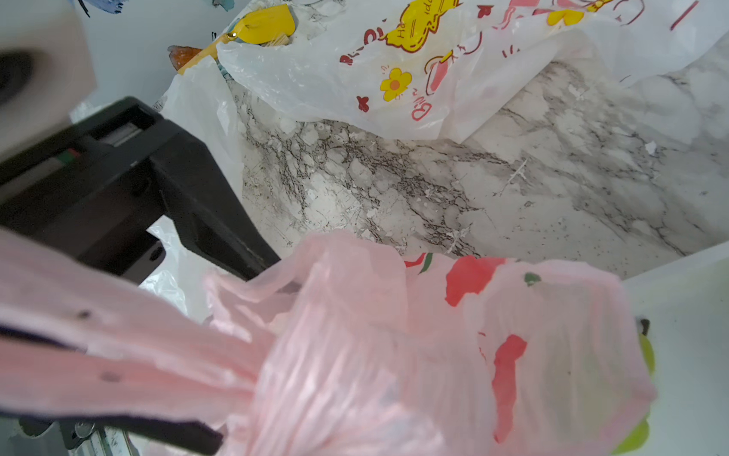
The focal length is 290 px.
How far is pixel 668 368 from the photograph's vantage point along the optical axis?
21.8 centimetres

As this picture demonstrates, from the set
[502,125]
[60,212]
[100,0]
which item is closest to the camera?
[60,212]

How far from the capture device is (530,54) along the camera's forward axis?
0.24m

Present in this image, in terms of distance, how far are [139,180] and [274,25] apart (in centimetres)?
44.2

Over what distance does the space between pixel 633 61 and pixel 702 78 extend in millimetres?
83

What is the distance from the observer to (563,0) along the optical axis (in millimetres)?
278

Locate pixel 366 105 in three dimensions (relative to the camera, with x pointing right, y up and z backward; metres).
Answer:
(0.002, 0.121, -0.304)

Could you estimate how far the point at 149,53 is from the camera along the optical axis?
499 millimetres

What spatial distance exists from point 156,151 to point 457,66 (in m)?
0.25

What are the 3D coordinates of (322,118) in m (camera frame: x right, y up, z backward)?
(-0.046, 0.113, -0.320)

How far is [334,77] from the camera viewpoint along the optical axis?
31.1 cm

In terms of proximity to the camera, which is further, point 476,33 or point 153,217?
point 476,33

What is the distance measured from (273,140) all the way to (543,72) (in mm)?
333

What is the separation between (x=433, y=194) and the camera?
0.31m

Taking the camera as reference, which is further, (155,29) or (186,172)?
(155,29)

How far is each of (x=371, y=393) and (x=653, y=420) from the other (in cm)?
27.8

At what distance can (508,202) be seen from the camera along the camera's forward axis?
0.28m

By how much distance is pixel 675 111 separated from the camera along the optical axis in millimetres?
267

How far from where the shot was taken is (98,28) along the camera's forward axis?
0.44 metres

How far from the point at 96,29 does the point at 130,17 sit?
0.05 meters

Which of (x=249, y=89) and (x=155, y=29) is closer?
(x=249, y=89)

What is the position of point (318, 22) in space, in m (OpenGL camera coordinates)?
(-0.069, 0.288, -0.434)

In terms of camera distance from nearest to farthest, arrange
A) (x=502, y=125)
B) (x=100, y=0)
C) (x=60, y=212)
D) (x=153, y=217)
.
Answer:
(x=60, y=212) < (x=153, y=217) < (x=502, y=125) < (x=100, y=0)
